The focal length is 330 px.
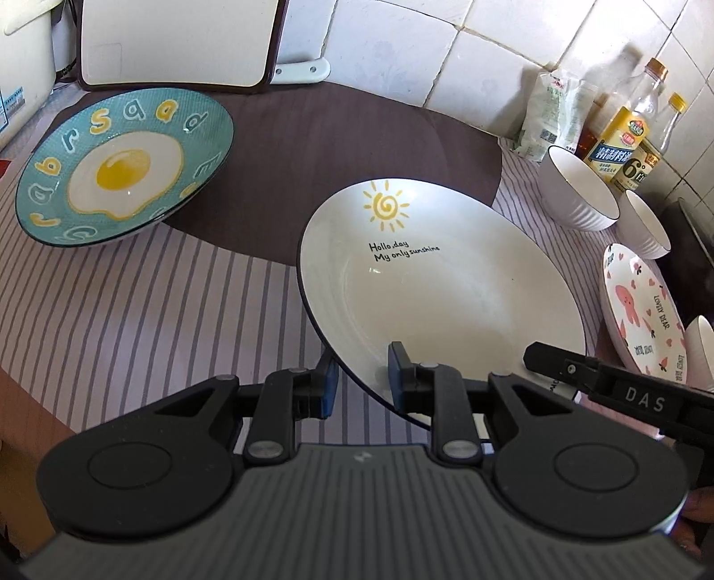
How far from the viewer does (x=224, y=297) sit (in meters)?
0.195

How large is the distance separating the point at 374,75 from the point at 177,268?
0.345 meters

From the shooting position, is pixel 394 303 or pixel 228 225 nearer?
pixel 394 303

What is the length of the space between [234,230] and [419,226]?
131 millimetres

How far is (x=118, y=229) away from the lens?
0.185 m

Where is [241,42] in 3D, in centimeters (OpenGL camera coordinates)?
(-12.9, 25.4, -27.8)

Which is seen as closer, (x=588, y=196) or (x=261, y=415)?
(x=261, y=415)

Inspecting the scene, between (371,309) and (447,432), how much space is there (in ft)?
0.389

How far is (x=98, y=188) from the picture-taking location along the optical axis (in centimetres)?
20.4

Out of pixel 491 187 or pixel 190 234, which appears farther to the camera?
pixel 491 187

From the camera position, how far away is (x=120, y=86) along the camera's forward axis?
28.1 cm

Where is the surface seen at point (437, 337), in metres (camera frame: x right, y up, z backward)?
(0.045, -0.035, -0.187)

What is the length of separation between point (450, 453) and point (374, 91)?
44.4 cm

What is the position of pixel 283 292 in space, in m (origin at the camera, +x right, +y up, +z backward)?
(-0.049, -0.010, -0.208)

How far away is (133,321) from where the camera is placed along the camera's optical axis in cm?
16.8

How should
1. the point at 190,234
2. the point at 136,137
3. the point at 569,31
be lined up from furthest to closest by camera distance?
the point at 569,31
the point at 136,137
the point at 190,234

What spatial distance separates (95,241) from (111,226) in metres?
0.041

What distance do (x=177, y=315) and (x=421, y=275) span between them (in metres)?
0.155

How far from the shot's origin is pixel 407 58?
358 mm

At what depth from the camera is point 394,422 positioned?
18.1cm

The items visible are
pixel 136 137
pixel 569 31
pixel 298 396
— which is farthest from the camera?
pixel 569 31

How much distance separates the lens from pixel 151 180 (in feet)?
0.722

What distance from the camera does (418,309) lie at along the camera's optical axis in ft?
0.639
